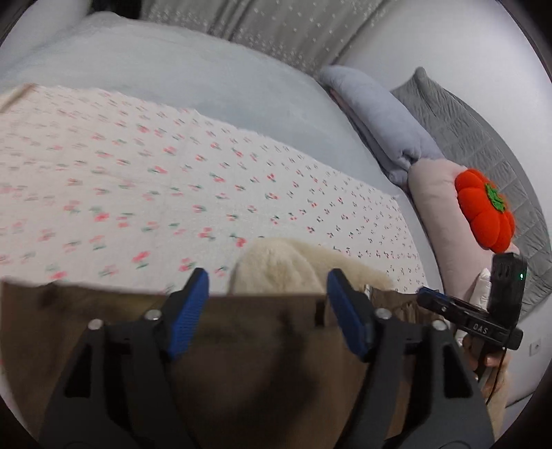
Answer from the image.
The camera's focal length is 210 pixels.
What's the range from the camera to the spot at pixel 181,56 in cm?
approximately 41.1 cm
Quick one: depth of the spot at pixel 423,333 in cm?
approximately 6.4 cm
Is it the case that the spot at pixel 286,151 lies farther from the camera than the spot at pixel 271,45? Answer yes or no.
no
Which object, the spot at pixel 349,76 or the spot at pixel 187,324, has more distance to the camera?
the spot at pixel 349,76
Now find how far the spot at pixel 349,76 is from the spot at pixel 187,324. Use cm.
approximately 120.2 cm
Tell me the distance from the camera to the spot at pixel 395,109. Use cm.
approximately 69.8 cm
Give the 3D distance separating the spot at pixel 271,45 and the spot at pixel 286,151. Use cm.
approximately 195.3 cm
